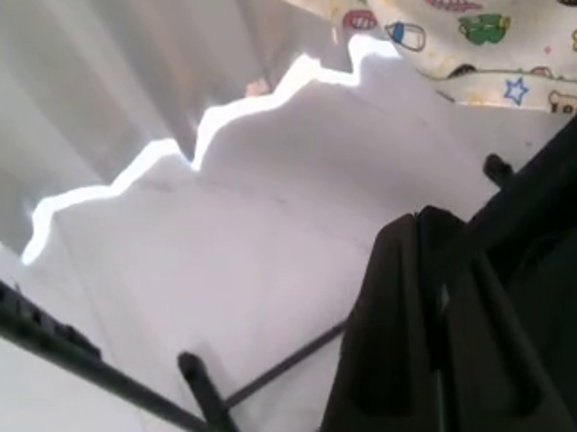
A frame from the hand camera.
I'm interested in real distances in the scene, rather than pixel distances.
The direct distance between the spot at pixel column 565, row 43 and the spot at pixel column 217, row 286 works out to 32.5 inches.
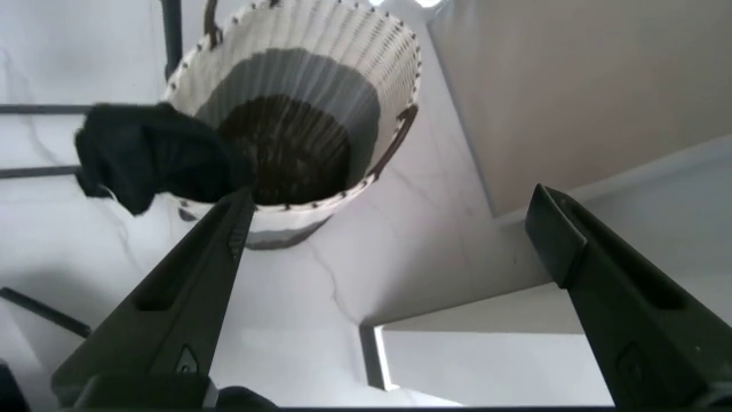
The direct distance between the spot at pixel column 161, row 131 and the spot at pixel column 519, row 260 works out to 48.2 inches.
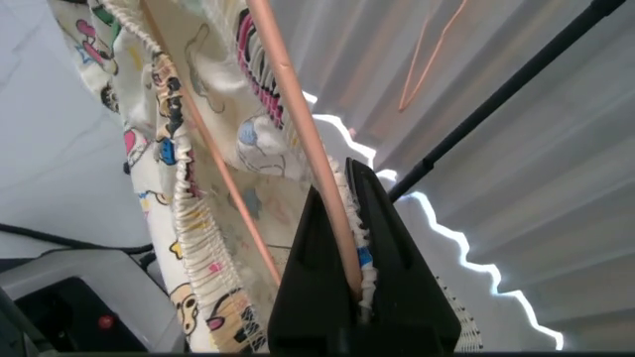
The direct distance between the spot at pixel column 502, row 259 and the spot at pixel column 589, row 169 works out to 21.1 inches.
